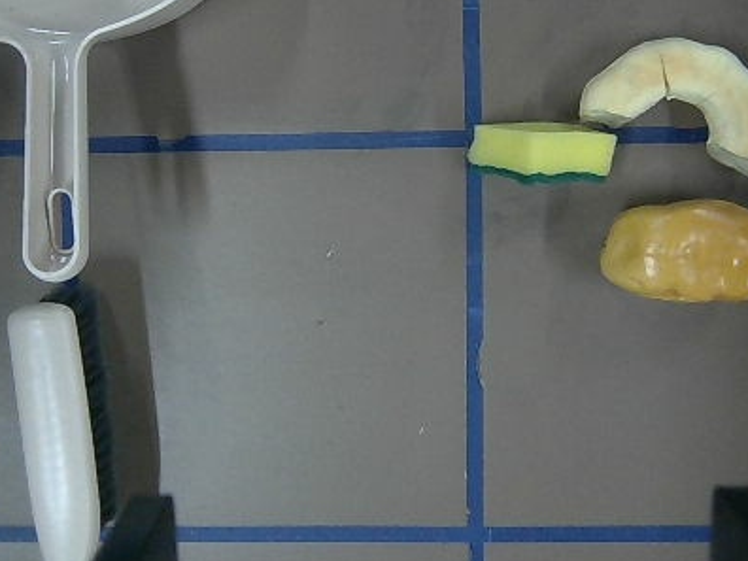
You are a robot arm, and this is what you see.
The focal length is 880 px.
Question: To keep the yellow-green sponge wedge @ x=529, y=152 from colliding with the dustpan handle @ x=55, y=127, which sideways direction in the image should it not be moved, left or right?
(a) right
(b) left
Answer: (b)

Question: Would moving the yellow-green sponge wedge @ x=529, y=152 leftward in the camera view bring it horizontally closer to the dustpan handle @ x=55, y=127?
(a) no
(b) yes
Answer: (b)

